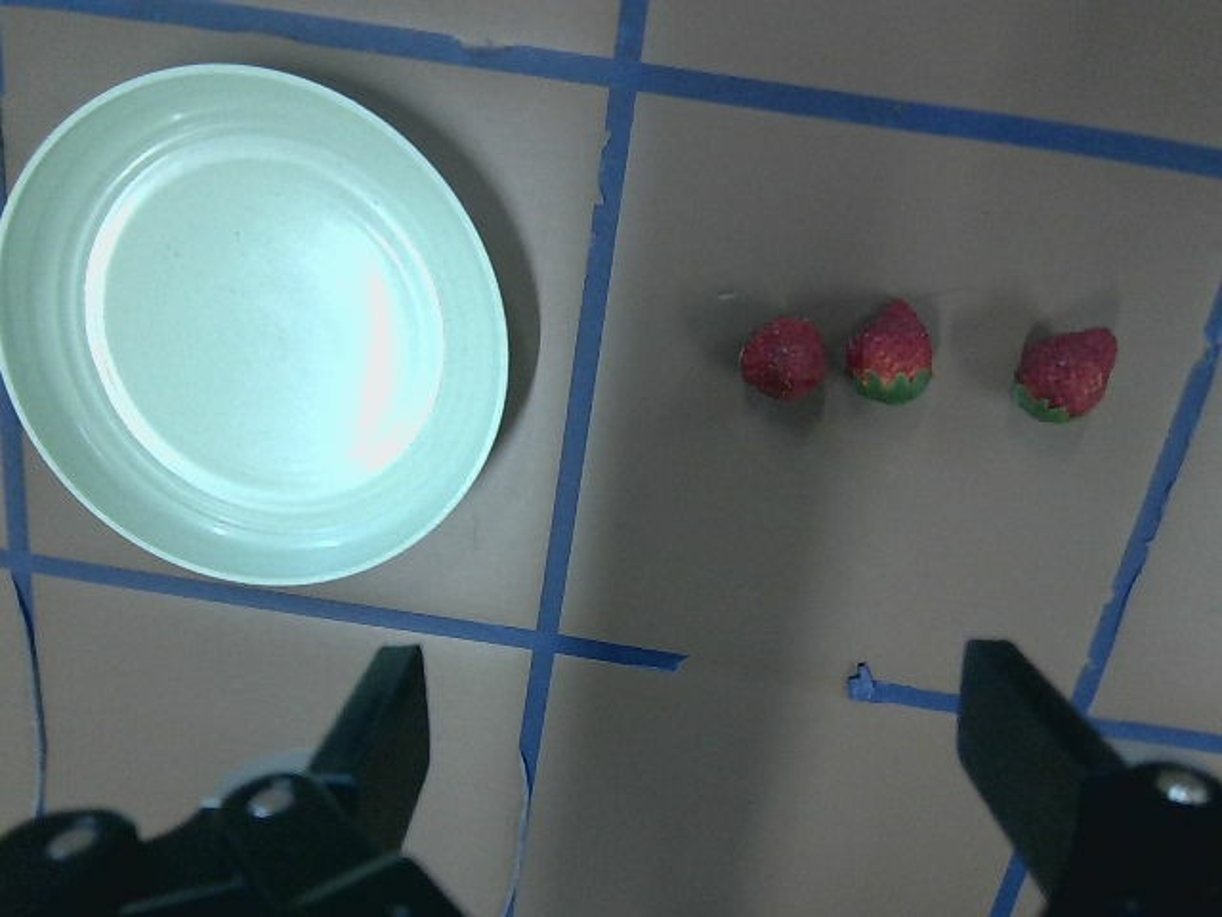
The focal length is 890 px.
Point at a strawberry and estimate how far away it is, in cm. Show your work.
Position in the image: (888, 362)
Endpoints: (858, 390), (925, 330)
Span in the image = √((925 - 858)² + (390 - 330)²) = 90 px
Physical span ≈ 3.2 cm
Distance from the camera = focal length × physical span / span in the image = 890 × 3.2 / 90 = 31.6 cm
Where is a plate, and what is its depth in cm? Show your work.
Position in the image: (256, 352)
Endpoints: (253, 67), (253, 581)
Span in the image = 581 - 67 = 514 px
Physical span ≈ 19.7 cm
Distance from the camera = focal length × physical span / span in the image = 890 × 19.7 / 514 = 34.1 cm
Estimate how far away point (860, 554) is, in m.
0.377
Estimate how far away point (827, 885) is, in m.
0.434
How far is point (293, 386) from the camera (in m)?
0.357
